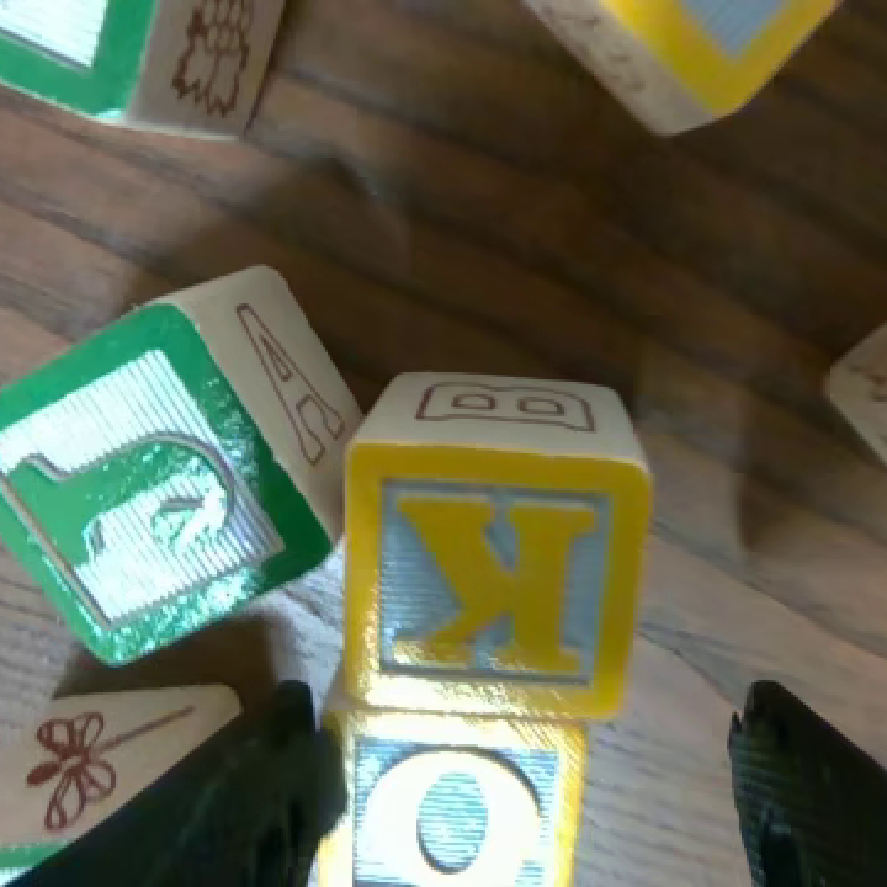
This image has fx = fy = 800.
Jaw opening for the yellow-faced wooden cube at [496, 466]?
[A] 13 cm
[B] 3 cm
[C] 6 cm
B

